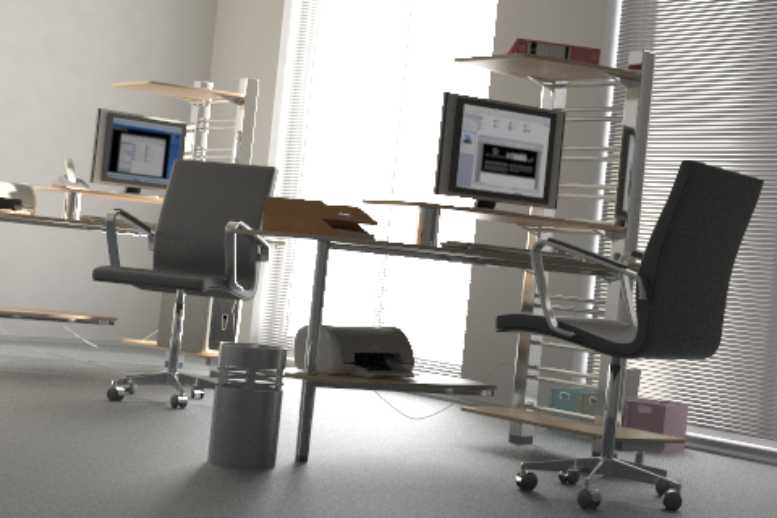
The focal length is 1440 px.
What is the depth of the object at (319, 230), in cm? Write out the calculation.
Edges: (262, 226), (364, 229)
True size ≈ 34.6 cm
Size in the image = √((364 − 262)² + (229 − 226)²) = 102 px
Depth = focal length × true size ÷ size in the image = 1440 × 34.6 ÷ 102 = 488.5 cm
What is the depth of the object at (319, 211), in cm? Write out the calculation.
Edges: (263, 220), (376, 220)
True size ≈ 38.0 cm
Size in the image = 376 − 263 = 113 px
Depth = focal length × true size ÷ size in the image = 1440 × 38.0 ÷ 113 = 484.2 cm
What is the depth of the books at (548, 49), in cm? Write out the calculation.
Edges: (511, 45), (600, 57)
True size ≈ 34.2 cm
Size in the image = √((600 − 511)² + (57 − 45)²) = 90 px
Depth = focal length × true size ÷ size in the image = 1440 × 34.2 ÷ 90 = 547.2 cm
